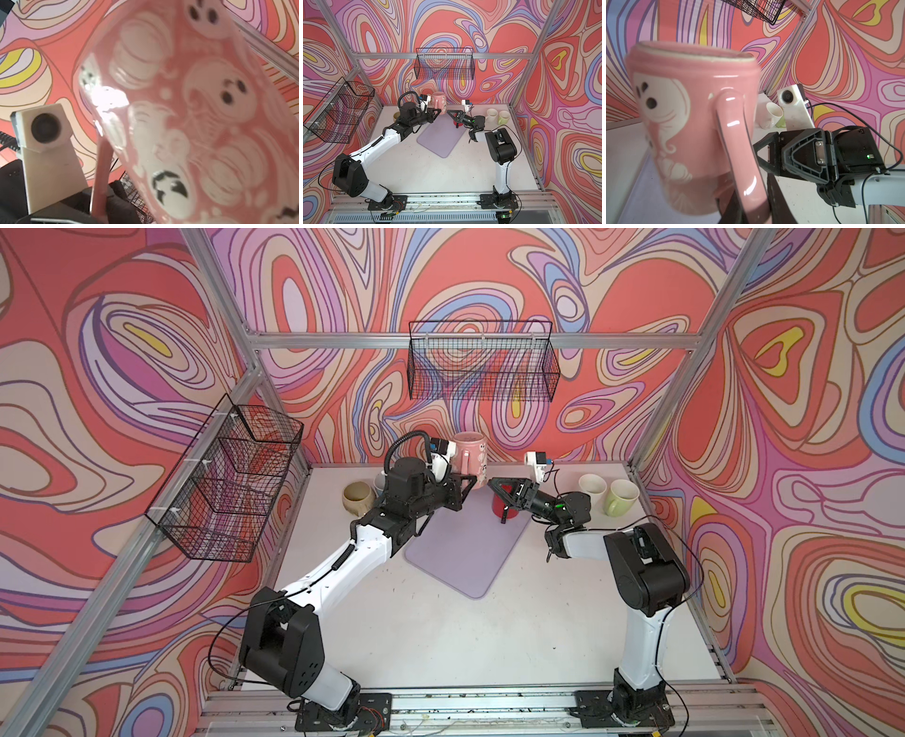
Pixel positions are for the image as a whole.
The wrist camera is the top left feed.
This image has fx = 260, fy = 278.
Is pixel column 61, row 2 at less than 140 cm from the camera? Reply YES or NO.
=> YES
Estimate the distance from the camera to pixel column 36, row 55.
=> Close to 80.7 cm.
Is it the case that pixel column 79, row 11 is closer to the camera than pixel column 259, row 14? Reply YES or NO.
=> NO
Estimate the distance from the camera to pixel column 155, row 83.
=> Roughly 8.6 cm.
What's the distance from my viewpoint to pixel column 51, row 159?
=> Its depth is about 21.2 cm.
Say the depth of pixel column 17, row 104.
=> Approximately 80.5 cm.
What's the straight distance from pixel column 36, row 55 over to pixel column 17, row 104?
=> About 14.6 cm, straight-line.
